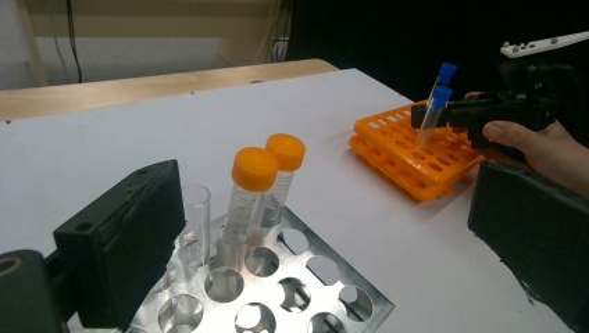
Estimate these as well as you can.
How far from the point at [79, 192] is the point at [511, 236]?
(a) 20.8 cm
(b) 14.5 cm
(c) 42.8 cm
(d) 29.9 cm
d
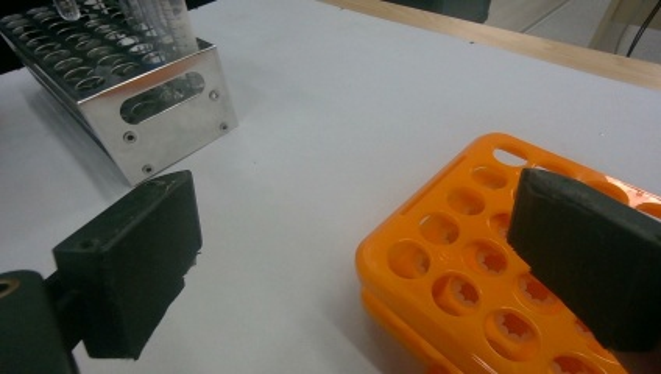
How far from the point at [234, 267] is the point at [420, 240]?
(a) 5.3 cm
(b) 11.4 cm
b
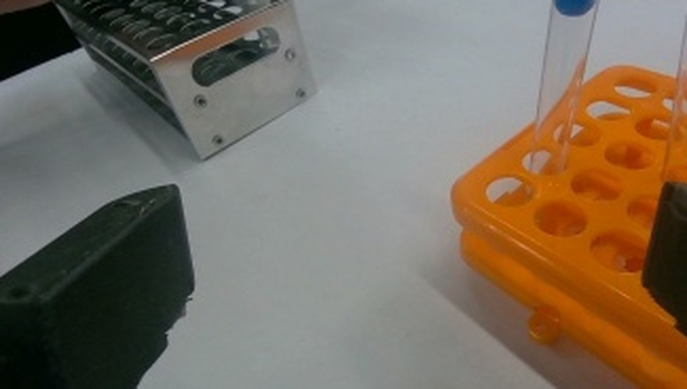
How far from the point at [628, 252] is the point at [351, 45]?
(a) 30.9 cm
(b) 21.9 cm
a
